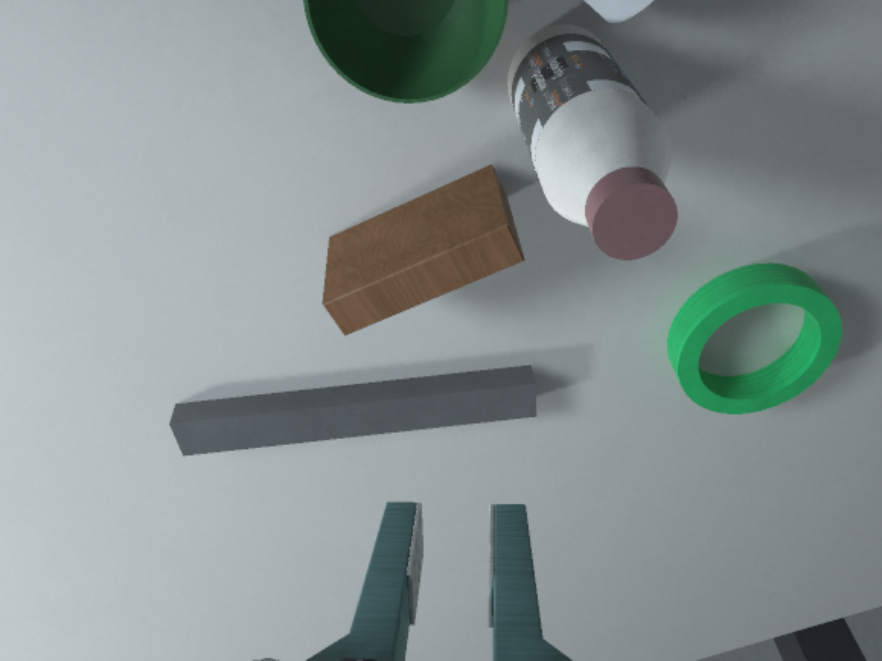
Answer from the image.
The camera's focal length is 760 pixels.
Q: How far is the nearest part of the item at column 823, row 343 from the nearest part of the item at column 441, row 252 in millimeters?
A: 136
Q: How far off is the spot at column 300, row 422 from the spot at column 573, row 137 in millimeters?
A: 273
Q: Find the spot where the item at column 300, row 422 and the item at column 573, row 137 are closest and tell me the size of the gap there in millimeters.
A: 156
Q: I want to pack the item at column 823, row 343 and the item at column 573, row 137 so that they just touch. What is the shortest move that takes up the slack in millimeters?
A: 135
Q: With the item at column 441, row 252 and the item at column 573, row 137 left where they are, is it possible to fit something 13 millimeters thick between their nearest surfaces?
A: Yes
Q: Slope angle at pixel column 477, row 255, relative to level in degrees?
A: 0
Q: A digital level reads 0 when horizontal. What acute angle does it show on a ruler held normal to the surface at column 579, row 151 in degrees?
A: 24
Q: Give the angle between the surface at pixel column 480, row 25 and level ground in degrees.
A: 68
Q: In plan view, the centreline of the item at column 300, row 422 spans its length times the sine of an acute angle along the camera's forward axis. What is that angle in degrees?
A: 5
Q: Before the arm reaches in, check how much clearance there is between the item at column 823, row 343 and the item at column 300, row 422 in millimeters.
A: 88
